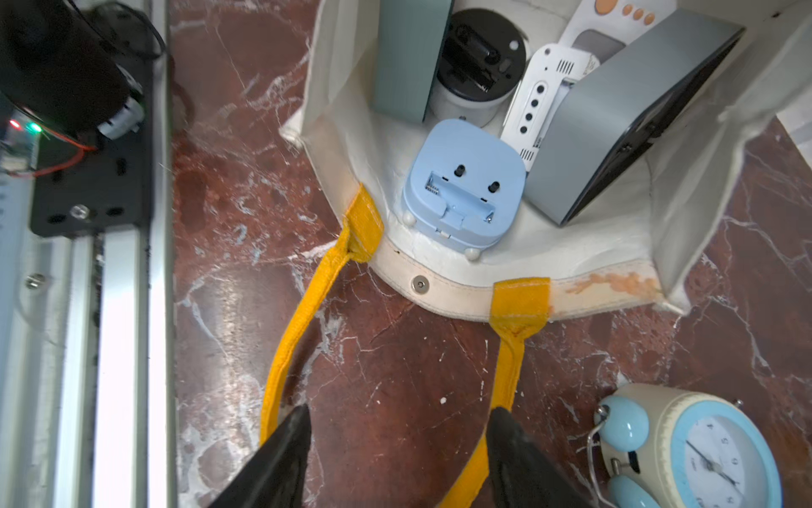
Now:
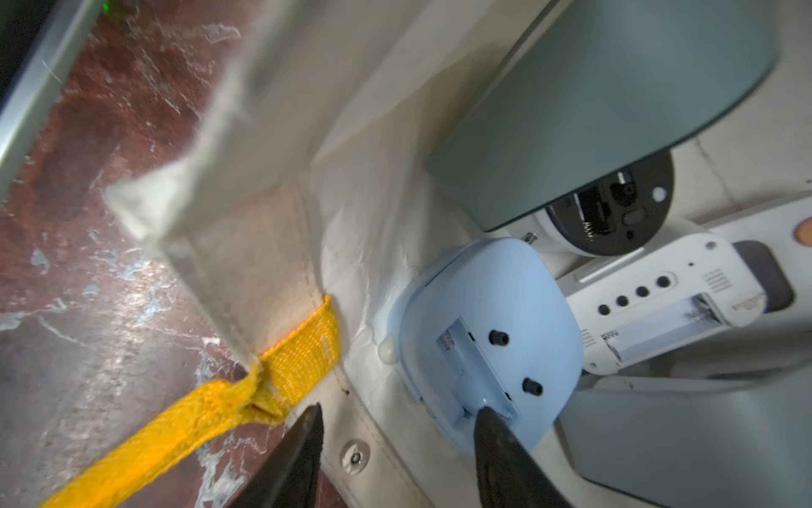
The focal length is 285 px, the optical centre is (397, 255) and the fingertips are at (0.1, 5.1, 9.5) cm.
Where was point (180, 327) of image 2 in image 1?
[274, 256]
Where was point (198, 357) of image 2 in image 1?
[290, 267]
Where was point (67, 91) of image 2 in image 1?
[175, 173]
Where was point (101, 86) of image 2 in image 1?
[187, 163]
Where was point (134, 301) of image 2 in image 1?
[248, 252]
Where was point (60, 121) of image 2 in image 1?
[178, 188]
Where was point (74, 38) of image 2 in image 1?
[167, 148]
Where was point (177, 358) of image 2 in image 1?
[280, 271]
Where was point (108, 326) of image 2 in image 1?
[242, 268]
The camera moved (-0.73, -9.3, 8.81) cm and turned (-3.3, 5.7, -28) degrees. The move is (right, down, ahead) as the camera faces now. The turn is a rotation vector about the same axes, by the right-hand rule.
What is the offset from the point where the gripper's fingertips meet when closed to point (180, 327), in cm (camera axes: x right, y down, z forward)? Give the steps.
Same point in image 1: (274, 256)
Lens distortion: small
With the camera's turn undone = (274, 256) rotated by (3.3, -5.7, 28) degrees = (258, 172)
Shift in y = 172 - 327 = -155 px
Pixels from centre = 172 - 255 = -83 px
Depth = (focal length · move down - pixels from centre · move ahead) / shift = (285 · (-9.3) - (-83) · 8.81) / (-155) = (-2650.5 - (-731.23)) / (-155) = -1919.27 / (-155) = 12.4 cm
Right of the camera ≈ -9.4 cm
Down from the camera ≈ 2.9 cm
From the fingertips = (right, down, depth) - fingertips = (-9.4, 2.9, 12.4) - (0.1, 5.1, 9.5) = (-9.5, -2.2, 2.9) cm
Between the fingers? no
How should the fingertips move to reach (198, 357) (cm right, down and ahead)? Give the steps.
Same point in image 1: (290, 267)
Lens distortion: small
With the camera's turn undone = (290, 267) rotated by (3.3, -5.7, 28) degrees = (268, 190)
Shift in y = 190 - 357 = -167 px
Pixels from centre = 190 - 255 = -65 px
Depth = (focal length · move down - pixels from centre · move ahead) / shift = (285 · (-9.3) - (-65) · 8.81) / (-167) = (-2650.5 - (-572.65)) / (-167) = -2077.85 / (-167) = 12.4 cm
Right of the camera ≈ -8.6 cm
Down from the camera ≈ 4.2 cm
From the fingertips = (right, down, depth) - fingertips = (-8.6, 4.2, 12.4) - (0.1, 5.1, 9.5) = (-8.7, -0.9, 2.9) cm
Between the fingers? no
